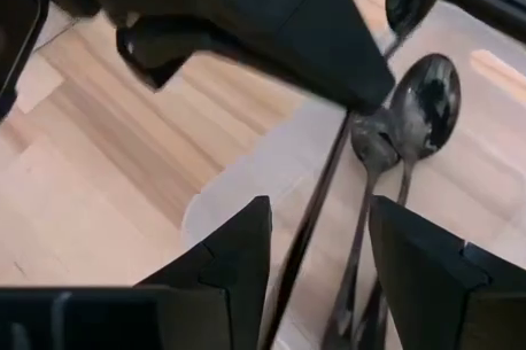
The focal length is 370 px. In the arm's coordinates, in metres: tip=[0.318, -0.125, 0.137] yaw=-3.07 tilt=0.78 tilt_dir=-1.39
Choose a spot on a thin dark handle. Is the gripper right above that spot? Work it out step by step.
Thin dark handle: pixel (276, 304)
Where the gripper would land: (329, 263)
Offset right in the image ≈ -0.035 m
Offset up in the image ≈ -0.026 m
Image right, in the arm's axes = (cos(yaw), sin(yaw)) = (cos(-3.07), sin(-3.07)) = (-0.997, -0.072)
Image up, in the arm's axes = (-sin(yaw), cos(yaw)) = (0.072, -0.997)
Move = offset right × image right + offset up × image up = -0.035 × (-0.997, -0.072) + (-0.026) × (0.072, -0.997) = (0.033, 0.028) m
Target = tip + move = (0.318, -0.125) + (0.033, 0.028) = (0.351, -0.097) m
Distance to move = √(0.033² + 0.028²) = 0.043 m
Lined up (within 0.02 m)? 0.043 ≥ 0.02, so no
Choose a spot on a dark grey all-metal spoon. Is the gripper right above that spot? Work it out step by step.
Dark grey all-metal spoon: pixel (373, 127)
Where the gripper would land: (329, 263)
Offset right in the image ≈ 0.034 m
Offset up in the image ≈ 0.088 m
Image right, in the arm's axes = (cos(yaw), sin(yaw)) = (cos(-3.07), sin(-3.07)) = (-0.997, -0.072)
Image up, in the arm's axes = (-sin(yaw), cos(yaw)) = (0.072, -0.997)
Move = offset right × image right + offset up × image up = 0.034 × (-0.997, -0.072) + 0.088 × (0.072, -0.997) = (-0.028, -0.090) m
Target = tip + move = (0.318, -0.125) + (-0.028, -0.090) = (0.290, -0.215) m
Distance to move = √((-0.028)² + (-0.090)²) = 0.094 m
Lined up (within 0.02 m)? 0.094 ≥ 0.02, so no
